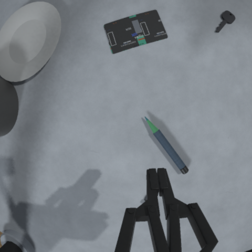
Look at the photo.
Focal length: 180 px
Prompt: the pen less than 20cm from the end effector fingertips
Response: yes

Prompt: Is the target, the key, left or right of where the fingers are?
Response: right

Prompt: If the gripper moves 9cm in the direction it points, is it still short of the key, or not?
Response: yes

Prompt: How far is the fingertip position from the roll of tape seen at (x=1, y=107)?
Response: 23.9cm

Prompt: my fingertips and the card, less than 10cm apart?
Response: no

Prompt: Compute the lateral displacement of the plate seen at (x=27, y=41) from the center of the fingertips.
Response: 20.0cm left

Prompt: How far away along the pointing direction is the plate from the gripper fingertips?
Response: 19.2cm

